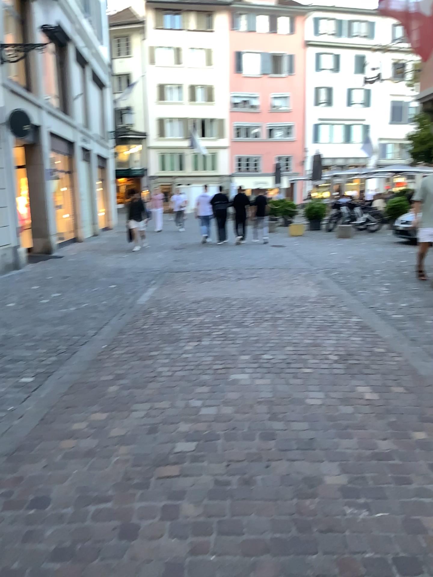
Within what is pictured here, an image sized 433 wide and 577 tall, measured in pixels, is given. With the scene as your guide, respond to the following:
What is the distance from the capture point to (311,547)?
174cm

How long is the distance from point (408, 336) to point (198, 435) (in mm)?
2595

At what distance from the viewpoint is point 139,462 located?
2367mm

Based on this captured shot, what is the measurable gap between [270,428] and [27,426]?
145 centimetres

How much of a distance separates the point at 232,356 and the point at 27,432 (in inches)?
66.5

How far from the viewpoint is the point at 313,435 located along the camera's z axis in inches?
101

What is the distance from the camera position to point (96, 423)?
284cm

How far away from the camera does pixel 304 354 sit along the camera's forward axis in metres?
3.92

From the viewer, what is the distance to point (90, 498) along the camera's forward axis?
2096mm

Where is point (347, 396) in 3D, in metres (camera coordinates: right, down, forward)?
(0.84, 0.73, 3.07)

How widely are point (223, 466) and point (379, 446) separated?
2.67 ft

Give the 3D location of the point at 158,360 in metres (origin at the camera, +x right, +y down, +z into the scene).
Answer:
(-0.47, 0.64, 3.89)

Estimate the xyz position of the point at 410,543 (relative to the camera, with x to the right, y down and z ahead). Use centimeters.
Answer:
(72, 96, 177)

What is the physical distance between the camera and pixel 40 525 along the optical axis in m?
1.93

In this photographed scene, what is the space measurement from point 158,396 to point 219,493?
3.82 ft

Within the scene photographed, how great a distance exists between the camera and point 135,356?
4.04 metres

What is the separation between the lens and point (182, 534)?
1838 mm
